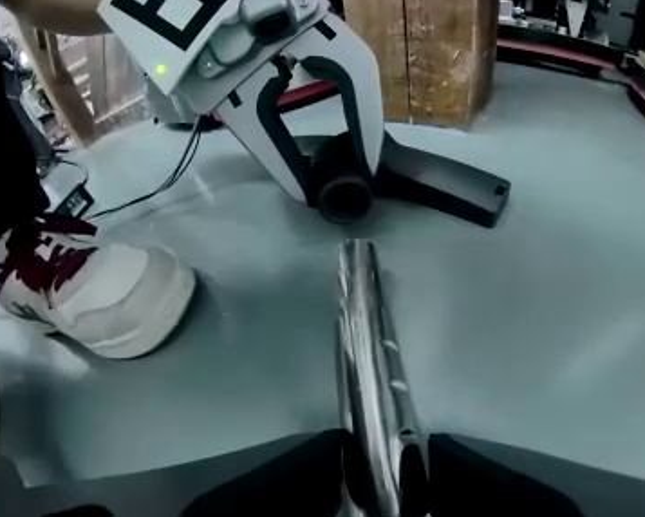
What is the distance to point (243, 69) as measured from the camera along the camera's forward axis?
0.531 ft

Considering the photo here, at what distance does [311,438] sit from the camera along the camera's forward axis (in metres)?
0.085

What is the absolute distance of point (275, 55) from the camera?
16.1 cm

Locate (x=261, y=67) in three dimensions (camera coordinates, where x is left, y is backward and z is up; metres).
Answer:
(0.043, -0.164, 0.121)

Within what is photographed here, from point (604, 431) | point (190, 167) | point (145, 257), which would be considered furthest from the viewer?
point (190, 167)

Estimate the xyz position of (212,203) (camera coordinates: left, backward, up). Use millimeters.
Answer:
(128, -321, 65)

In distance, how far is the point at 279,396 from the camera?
146mm

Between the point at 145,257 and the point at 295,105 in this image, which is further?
the point at 295,105

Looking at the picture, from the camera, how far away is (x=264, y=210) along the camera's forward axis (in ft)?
0.911

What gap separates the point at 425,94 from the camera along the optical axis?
0.969ft

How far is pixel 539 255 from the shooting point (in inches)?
6.24

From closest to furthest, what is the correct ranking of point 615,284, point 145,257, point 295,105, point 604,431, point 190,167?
point 604,431
point 615,284
point 145,257
point 190,167
point 295,105

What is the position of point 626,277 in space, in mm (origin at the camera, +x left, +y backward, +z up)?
(-218, -124, -5)

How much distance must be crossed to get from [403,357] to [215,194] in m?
0.292

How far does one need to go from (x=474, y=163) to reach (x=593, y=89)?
555 mm

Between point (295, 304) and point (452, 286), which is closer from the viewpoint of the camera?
point (452, 286)

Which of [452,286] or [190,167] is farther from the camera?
[190,167]

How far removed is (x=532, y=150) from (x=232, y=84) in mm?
303

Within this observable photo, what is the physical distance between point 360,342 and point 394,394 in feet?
0.090

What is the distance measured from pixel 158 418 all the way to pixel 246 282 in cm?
11.5

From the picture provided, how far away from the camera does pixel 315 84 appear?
0.461 metres

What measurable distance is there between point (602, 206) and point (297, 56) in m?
0.282

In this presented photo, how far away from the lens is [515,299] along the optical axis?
14.3cm
